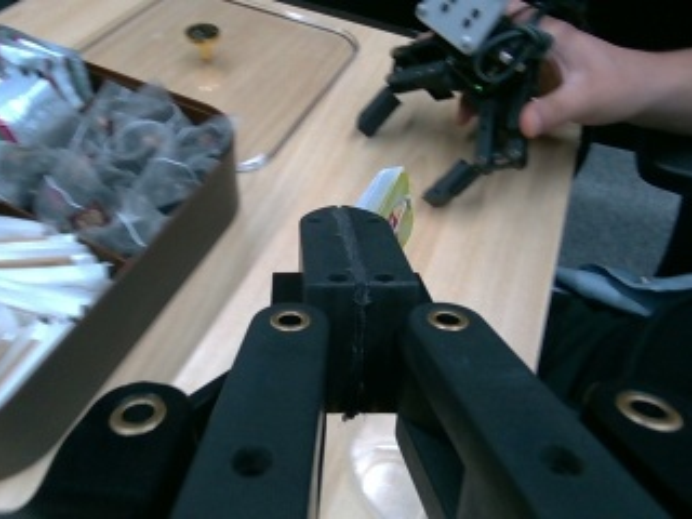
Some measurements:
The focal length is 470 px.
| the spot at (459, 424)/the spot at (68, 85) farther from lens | the spot at (68, 85) |
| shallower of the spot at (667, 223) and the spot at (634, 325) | the spot at (634, 325) |
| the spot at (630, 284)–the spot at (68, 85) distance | 49.3 cm |
